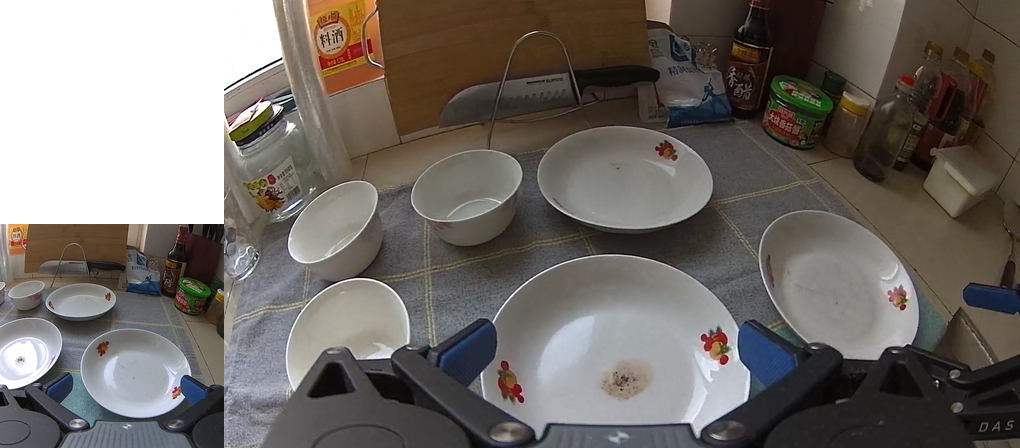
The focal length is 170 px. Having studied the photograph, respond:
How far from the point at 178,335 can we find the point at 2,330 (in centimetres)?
41.3

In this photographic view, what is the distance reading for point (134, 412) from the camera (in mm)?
214

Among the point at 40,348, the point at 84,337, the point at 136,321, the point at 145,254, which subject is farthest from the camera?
the point at 145,254

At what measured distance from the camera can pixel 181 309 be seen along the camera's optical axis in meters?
0.47

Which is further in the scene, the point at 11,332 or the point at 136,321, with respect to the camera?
the point at 136,321

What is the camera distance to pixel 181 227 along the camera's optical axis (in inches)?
15.51

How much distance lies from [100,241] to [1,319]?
15.40 inches

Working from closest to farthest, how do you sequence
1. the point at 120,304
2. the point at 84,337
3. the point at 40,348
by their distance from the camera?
the point at 40,348 < the point at 84,337 < the point at 120,304

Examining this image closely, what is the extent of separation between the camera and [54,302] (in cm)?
43.1

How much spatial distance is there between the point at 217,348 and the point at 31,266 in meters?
0.63

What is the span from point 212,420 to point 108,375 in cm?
24.9

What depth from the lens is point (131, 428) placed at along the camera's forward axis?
55mm

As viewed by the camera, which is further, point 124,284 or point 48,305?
point 124,284

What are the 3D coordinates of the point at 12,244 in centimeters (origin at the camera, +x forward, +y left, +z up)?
(51.7, 41.3, 36.7)

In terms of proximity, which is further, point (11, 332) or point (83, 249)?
point (83, 249)

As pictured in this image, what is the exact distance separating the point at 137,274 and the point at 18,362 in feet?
1.41

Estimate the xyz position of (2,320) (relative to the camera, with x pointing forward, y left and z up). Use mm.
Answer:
(393, 306, 42)

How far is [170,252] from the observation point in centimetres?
46.2

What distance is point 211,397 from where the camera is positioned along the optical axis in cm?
6.9

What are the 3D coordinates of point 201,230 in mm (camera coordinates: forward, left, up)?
(457, -317, 390)

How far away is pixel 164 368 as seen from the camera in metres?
0.30

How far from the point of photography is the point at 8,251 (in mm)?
486

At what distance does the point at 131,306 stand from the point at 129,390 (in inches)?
10.51
